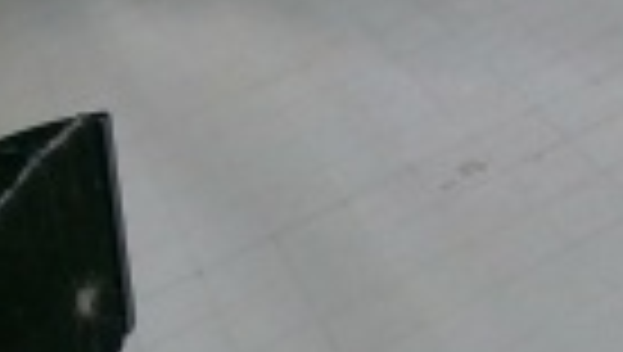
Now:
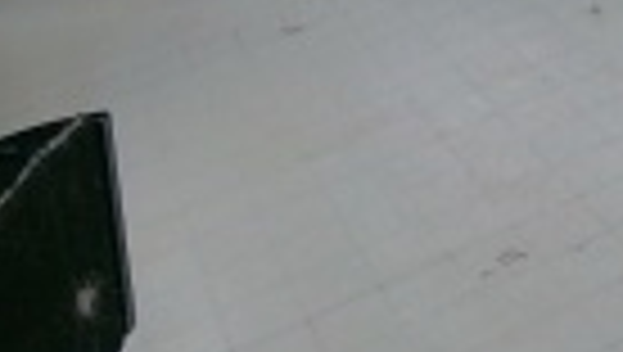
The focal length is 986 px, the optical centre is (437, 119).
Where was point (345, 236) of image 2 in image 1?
[305, 156]
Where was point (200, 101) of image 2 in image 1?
[150, 33]
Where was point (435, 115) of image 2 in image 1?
[389, 38]
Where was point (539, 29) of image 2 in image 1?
out of view
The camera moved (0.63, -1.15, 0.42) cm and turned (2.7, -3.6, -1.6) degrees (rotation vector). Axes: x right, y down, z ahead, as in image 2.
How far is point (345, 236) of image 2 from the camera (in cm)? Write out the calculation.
In image 1: (305, 156)
Lens distortion: small
Corrected for the turn = (305, 156) rotated by (-2.7, 3.6, 1.6) degrees = (366, 199)
Disparity in y = 199 - 236 = -37 px
Pixels from centre = 199 - 119 = 80 px
Depth = (focal length * move down - pixels from centre * move ahead) / disparity = (986 * (-1.15) - 80 * 0.42) / (-37) = (-1133.9 - 33.6) / (-37) = -1167.5 / (-37) = 31.6 cm
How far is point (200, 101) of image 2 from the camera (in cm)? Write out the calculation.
In image 1: (150, 33)
Lens distortion: small
Corrected for the turn = (150, 33) rotated by (-2.7, 3.6, 1.6) degrees = (219, 74)
Disparity in y = 74 - 101 = -27 px
Pixels from centre = 74 - 119 = -45 px
Depth = (focal length * move down - pixels from centre * move ahead) / disparity = (986 * (-1.15) - (-45) * 0.42) / (-27) = (-1133.9 - (-18.9)) / (-27) = -1115 / (-27) = 41.3 cm
